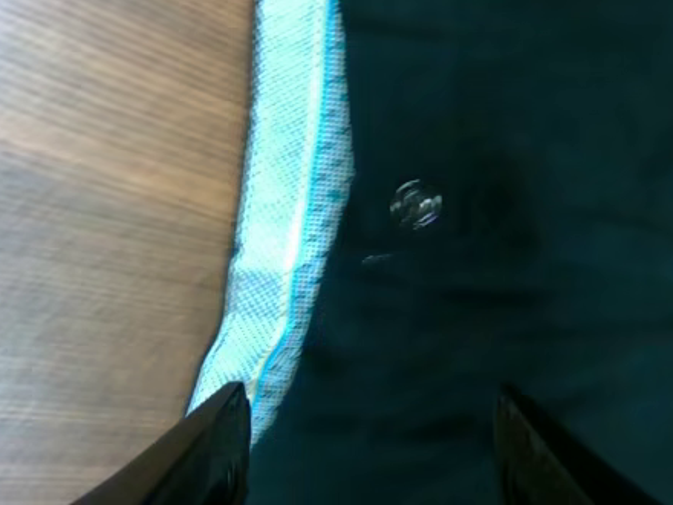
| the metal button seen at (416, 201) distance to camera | 177 millimeters. |
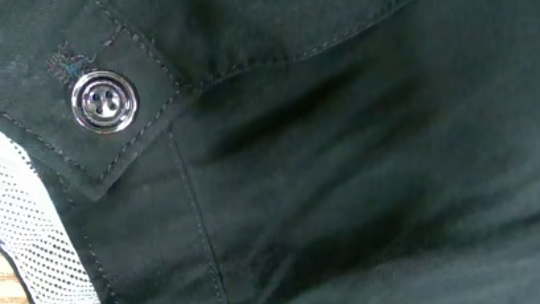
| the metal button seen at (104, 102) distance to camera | 110 millimeters. |
